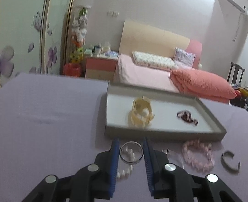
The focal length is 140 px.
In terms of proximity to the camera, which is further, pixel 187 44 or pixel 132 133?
pixel 187 44

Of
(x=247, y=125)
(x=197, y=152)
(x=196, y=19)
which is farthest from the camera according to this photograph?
(x=196, y=19)

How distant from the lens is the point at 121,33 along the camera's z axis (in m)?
2.061

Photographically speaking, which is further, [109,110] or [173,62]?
[173,62]

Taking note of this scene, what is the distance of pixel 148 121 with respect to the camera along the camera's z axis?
323 millimetres

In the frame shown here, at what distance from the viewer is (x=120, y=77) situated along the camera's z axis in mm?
1546

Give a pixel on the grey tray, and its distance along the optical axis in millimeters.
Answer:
(164, 135), 277 millimeters

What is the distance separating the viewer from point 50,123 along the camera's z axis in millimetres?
274

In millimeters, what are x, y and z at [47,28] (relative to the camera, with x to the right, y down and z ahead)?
(-841, -794, 1218)

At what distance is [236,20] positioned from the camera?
1923mm

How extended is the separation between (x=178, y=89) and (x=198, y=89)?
259mm

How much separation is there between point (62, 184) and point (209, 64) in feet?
10.058

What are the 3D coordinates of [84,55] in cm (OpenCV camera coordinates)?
(-56.8, -65.3, 190.1)

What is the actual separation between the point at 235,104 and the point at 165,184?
9.002 ft

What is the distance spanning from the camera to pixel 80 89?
16.57 inches

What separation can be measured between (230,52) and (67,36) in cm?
322.0

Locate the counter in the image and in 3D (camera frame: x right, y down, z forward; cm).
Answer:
[28, 140], at (-18.4, 7.4, 21.7)

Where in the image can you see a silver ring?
(130, 156)

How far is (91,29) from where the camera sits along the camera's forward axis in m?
1.982

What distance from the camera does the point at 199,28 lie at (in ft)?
6.741
